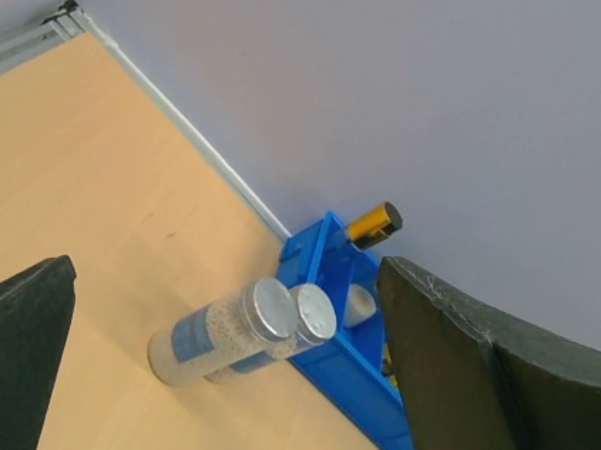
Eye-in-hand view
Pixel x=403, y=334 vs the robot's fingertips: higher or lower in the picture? lower
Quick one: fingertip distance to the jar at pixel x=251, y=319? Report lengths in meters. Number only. 0.329
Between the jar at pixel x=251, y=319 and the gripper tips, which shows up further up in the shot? the gripper tips
